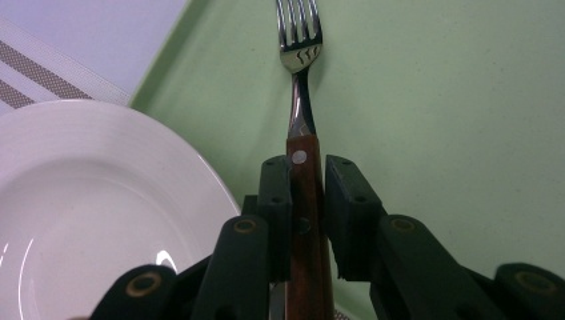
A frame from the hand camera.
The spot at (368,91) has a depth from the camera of 162 mm.
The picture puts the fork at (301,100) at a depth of 145 mm.
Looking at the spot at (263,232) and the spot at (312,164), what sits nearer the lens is the spot at (263,232).
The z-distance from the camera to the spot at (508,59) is 152 mm.
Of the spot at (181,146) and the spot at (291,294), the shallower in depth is the spot at (291,294).
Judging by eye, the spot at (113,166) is 164 mm from the camera.
